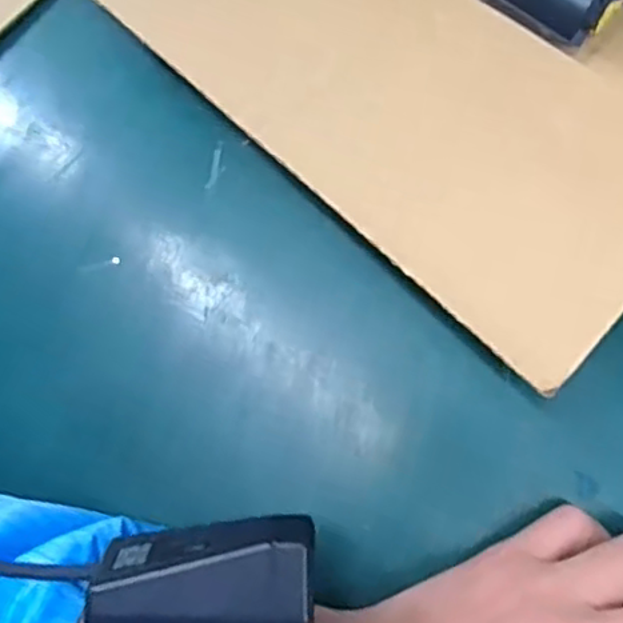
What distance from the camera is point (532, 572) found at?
11.38 inches

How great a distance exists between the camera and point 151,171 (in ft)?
1.24

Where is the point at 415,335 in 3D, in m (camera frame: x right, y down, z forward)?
(0.045, 0.009, 0.338)

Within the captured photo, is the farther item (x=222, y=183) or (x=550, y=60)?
(x=222, y=183)

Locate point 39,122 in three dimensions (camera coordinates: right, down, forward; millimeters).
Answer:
(-139, -98, 389)

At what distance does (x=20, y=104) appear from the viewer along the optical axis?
0.39 meters

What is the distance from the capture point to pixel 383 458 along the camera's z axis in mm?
344

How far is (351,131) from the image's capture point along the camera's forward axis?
309mm

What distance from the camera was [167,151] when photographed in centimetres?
37.7

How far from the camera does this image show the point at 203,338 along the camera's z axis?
1.215ft

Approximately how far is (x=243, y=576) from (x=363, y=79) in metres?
0.20

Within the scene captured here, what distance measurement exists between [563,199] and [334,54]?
115 millimetres

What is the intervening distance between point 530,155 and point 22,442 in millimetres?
271

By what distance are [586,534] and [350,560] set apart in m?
0.10

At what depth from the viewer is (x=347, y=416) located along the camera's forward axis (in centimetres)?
34.8

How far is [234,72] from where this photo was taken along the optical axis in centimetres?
32.2

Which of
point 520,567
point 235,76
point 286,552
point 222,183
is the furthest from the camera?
point 222,183

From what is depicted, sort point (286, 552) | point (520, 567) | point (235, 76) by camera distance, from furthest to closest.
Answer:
point (235, 76) → point (520, 567) → point (286, 552)

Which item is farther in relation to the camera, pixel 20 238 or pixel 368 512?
pixel 20 238

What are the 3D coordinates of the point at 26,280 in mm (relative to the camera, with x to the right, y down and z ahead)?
(-142, -17, 392)

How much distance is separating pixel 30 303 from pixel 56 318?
0.02 m

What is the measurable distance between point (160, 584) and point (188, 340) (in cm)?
13.8

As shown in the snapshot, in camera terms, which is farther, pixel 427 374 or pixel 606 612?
pixel 427 374
